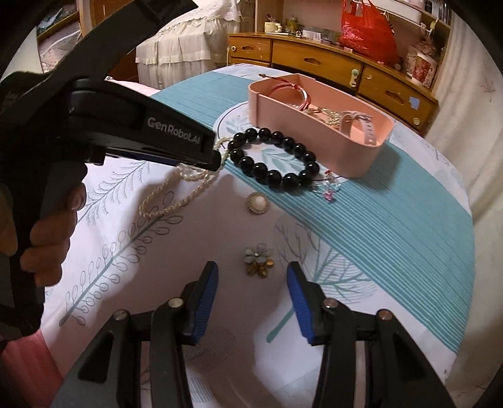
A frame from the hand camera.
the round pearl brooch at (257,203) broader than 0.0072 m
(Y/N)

Y

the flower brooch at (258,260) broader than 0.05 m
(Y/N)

N

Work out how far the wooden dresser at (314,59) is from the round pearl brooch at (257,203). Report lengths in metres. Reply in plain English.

Straight-line distance, the wooden dresser at (314,59) to the round pearl brooch at (257,203): 0.915 m.

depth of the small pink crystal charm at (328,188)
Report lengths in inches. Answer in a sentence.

Measured from the camera, the small pink crystal charm at (328,188) is 6.9 in away.

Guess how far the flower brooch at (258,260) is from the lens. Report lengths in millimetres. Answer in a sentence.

The estimated depth of the flower brooch at (258,260) from the camera is 137 mm.

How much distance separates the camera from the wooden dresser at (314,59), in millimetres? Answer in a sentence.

The range from the camera to the wooden dresser at (314,59) is 644 mm.

